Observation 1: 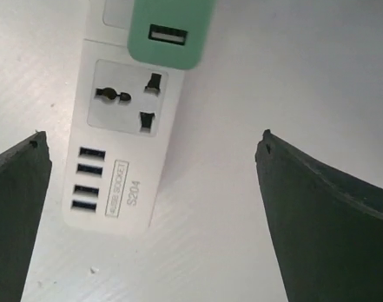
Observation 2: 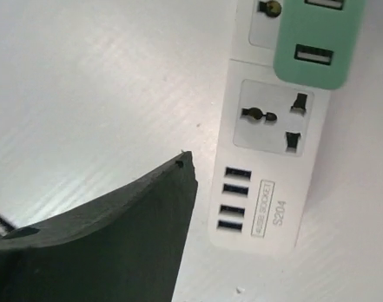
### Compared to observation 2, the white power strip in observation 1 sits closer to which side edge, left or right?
left

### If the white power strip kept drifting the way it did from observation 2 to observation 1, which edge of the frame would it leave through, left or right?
left

